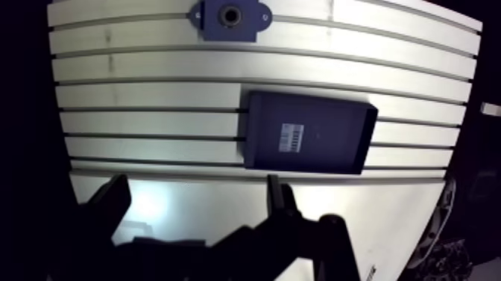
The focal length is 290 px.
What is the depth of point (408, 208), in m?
0.548
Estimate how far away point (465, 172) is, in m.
1.695
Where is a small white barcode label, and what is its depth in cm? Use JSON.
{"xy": [291, 133], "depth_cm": 46.8}
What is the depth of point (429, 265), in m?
1.895
